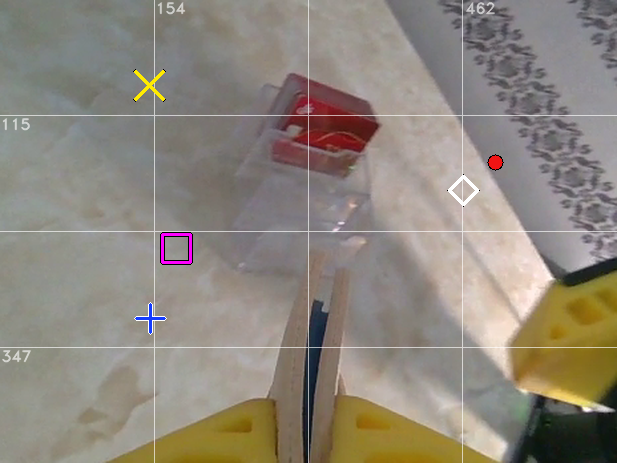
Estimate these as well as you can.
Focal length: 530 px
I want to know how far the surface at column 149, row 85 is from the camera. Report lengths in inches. About 14.8 in.
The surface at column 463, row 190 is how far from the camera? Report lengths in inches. About 25.5 in.
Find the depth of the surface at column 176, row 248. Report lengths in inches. About 13.4 in.
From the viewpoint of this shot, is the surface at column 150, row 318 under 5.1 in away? No.
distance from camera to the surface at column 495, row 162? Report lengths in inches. About 30.0 in.
